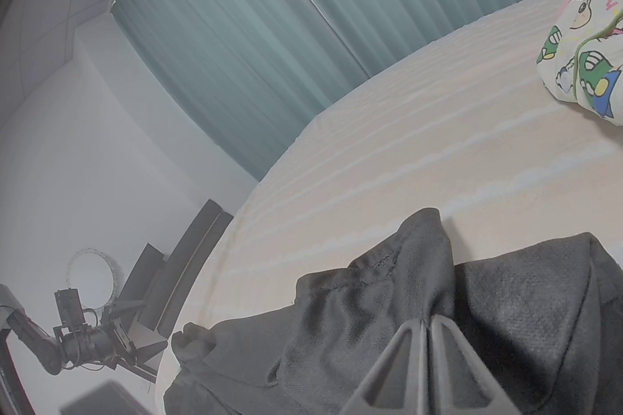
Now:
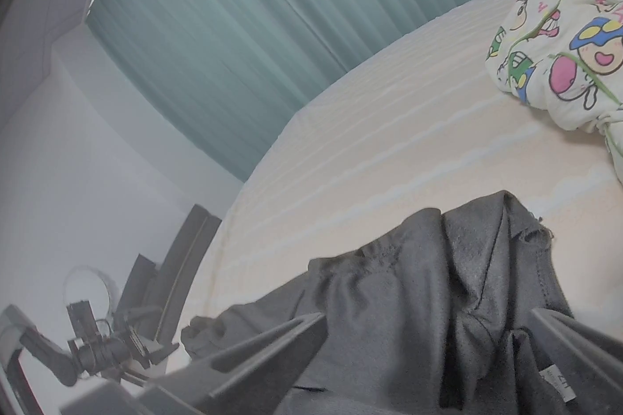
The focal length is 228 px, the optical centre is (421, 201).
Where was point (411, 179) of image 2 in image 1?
[446, 202]
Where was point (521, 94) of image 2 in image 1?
[598, 104]
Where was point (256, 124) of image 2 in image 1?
[275, 125]
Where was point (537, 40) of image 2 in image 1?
[613, 40]
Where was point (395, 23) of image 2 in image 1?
[421, 30]
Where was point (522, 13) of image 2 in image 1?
[585, 11]
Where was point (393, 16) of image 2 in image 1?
[419, 23]
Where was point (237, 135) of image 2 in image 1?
[256, 134]
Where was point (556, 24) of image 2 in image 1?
out of view
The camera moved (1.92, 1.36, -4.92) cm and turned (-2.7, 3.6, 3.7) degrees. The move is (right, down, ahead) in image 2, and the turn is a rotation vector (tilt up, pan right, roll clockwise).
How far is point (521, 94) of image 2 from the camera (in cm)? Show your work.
Same point in image 1: (598, 104)
Lens distortion: too large to triangulate
Depth by eye ≈ 16.7 cm
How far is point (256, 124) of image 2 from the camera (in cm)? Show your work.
Same point in image 1: (275, 125)
Lens distortion: too large to triangulate
Depth by eye ≈ 161.4 cm
